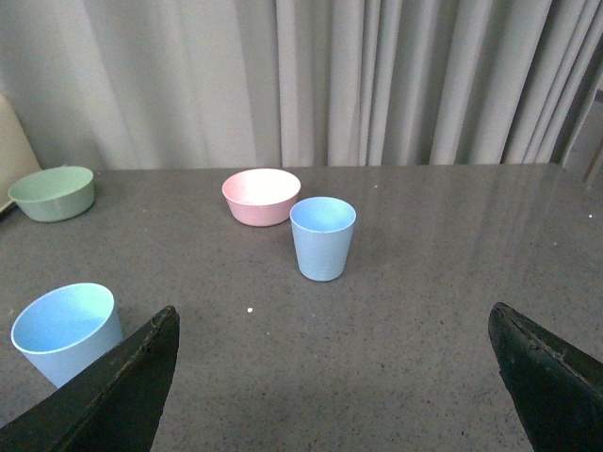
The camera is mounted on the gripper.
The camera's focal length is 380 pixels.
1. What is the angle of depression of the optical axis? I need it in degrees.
33 deg
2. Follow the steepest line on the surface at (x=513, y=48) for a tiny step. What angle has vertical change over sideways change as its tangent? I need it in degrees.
83 deg
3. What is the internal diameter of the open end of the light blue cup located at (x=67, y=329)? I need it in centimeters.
7.1 centimeters
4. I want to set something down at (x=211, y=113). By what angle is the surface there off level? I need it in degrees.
84 deg
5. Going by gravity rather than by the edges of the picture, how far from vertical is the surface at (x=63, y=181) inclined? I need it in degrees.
50 deg
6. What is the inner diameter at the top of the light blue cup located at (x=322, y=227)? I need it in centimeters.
7.1 centimeters
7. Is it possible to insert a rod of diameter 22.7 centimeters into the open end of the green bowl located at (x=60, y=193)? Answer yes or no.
No
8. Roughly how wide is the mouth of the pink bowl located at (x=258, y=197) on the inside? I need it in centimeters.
11.6 centimeters
